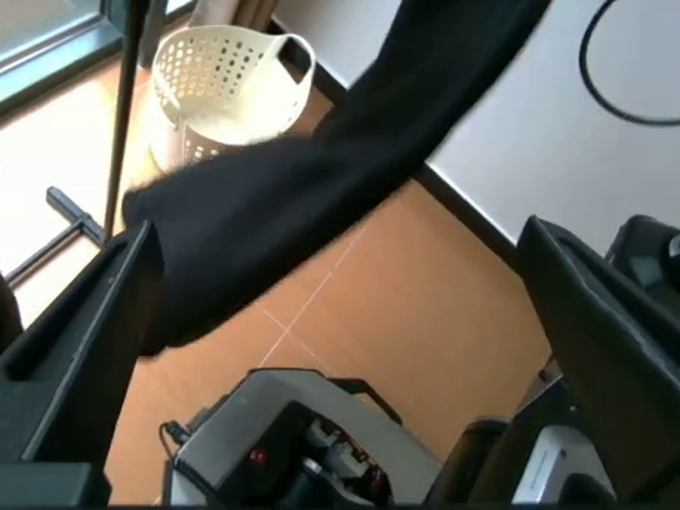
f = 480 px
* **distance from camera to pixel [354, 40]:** 1.59 m.
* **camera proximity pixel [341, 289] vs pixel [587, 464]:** Pixel [587, 464].
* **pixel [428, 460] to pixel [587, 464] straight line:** 0.75 m.
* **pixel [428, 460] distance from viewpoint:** 1.13 m.
